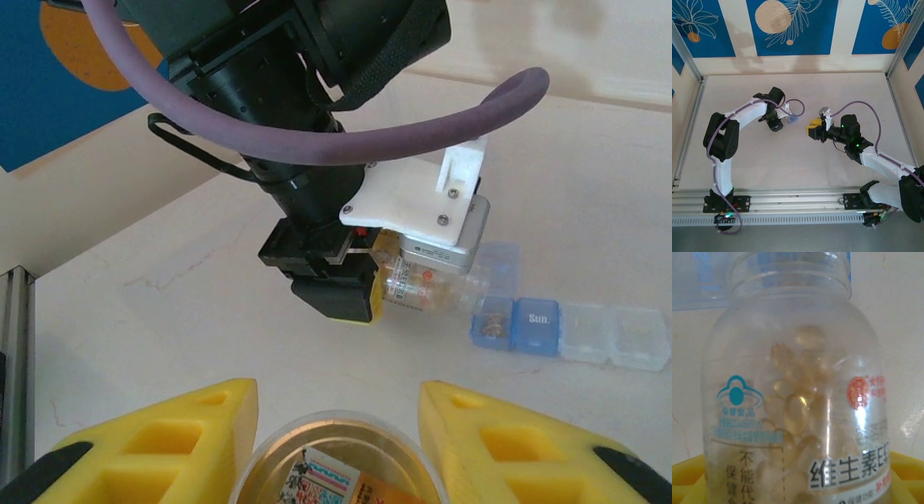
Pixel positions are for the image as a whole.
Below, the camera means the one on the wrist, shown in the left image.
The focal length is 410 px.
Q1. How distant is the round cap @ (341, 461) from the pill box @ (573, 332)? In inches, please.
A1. 9.6 inches

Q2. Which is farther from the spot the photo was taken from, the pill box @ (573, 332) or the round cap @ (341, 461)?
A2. The pill box

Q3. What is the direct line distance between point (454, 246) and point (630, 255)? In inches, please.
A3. 8.3 inches

